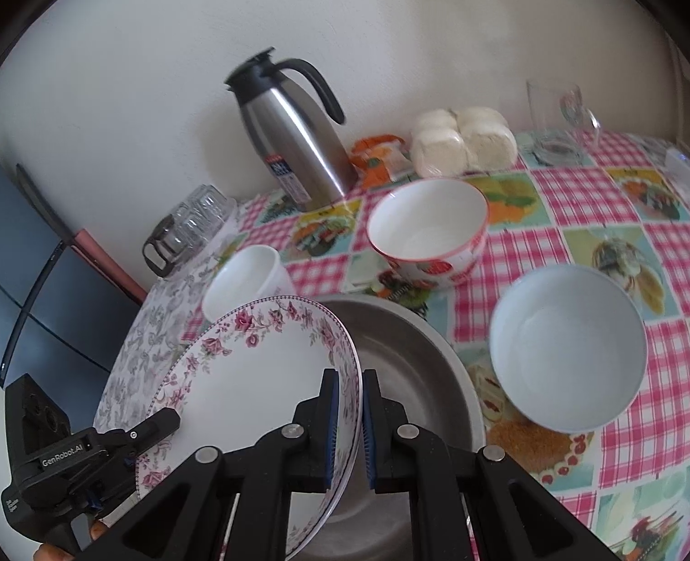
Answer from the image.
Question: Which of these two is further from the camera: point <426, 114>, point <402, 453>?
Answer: point <426, 114>

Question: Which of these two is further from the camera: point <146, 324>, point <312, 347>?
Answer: point <146, 324>

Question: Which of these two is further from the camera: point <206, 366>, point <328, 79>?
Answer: point <328, 79>

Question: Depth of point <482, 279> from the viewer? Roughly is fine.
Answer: roughly 240 mm

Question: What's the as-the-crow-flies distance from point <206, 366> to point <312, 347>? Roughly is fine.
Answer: roughly 99 mm

